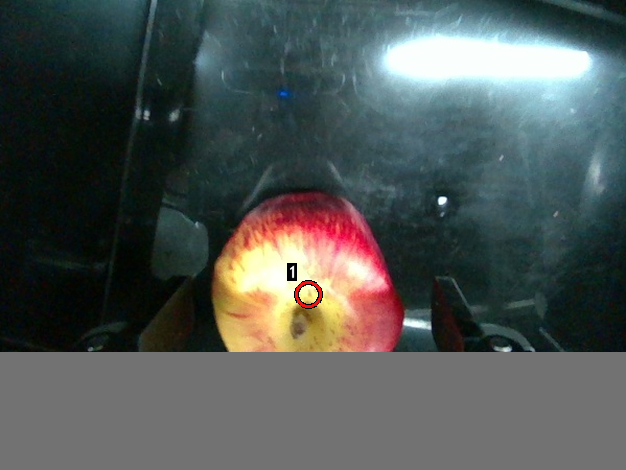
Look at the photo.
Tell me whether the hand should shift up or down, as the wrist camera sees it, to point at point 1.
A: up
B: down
A
